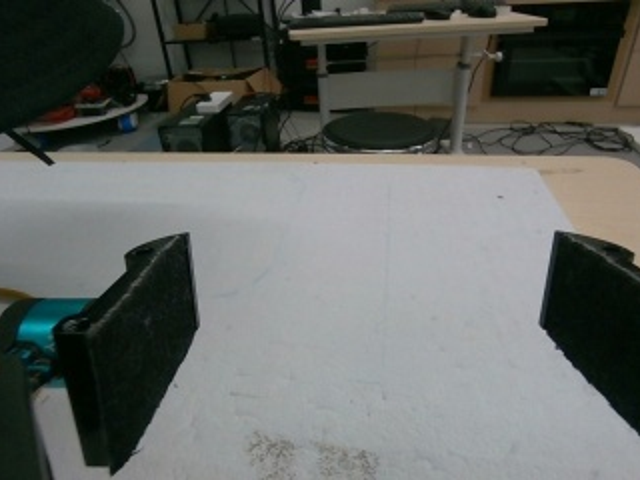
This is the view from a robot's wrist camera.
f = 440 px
Which is the closer of the two, the surface at (x=133, y=407) or the surface at (x=363, y=193)?
(a) the surface at (x=133, y=407)
(b) the surface at (x=363, y=193)

(a)

Which is the closer of the two, the surface at (x=143, y=375) or the surface at (x=173, y=41)?
(a) the surface at (x=143, y=375)
(b) the surface at (x=173, y=41)

(a)

Which is the closer of the two, the surface at (x=483, y=199) or the surface at (x=233, y=133)?
(a) the surface at (x=483, y=199)
(b) the surface at (x=233, y=133)

(a)

